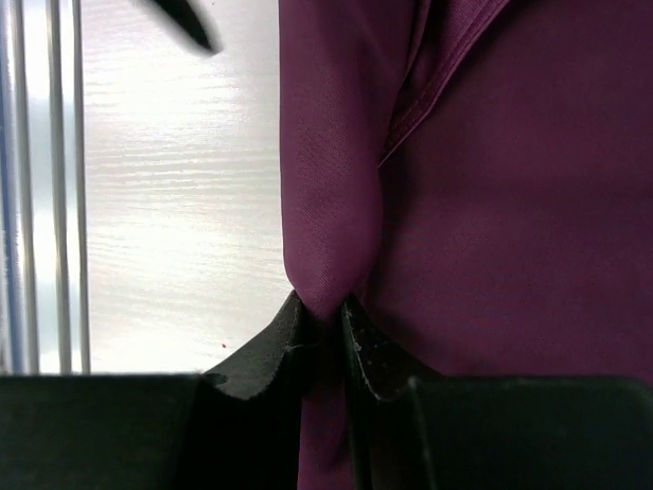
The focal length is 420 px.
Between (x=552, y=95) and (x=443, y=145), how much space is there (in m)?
0.033

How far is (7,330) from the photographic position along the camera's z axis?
0.822 feet

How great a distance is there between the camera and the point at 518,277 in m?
0.127

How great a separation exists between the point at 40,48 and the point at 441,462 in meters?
0.269

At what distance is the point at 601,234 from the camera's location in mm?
117

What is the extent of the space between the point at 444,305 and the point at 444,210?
32 millimetres

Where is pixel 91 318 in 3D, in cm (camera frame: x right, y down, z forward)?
(-12.6, 3.9, 22.0)

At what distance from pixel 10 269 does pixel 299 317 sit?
0.713ft

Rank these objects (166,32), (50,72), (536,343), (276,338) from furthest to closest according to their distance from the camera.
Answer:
(50,72) > (166,32) > (536,343) > (276,338)

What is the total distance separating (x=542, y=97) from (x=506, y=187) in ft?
0.091

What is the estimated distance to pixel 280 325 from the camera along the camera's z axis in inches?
4.64

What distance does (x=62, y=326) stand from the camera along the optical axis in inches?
9.09

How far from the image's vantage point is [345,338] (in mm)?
117

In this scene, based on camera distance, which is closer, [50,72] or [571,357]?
[571,357]

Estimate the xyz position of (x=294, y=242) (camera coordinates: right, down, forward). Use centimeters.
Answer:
(-1.0, -0.1, 13.1)

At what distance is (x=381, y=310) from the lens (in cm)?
14.6

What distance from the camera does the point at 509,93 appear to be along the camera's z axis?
125 millimetres

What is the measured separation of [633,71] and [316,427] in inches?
5.46

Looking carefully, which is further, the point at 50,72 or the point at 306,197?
the point at 50,72

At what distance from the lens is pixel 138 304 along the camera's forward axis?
8.01 inches

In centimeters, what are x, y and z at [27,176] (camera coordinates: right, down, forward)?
(-16.8, -3.8, 23.1)

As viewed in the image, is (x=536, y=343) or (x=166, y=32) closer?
(x=536, y=343)

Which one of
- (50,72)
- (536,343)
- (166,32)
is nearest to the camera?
(536,343)
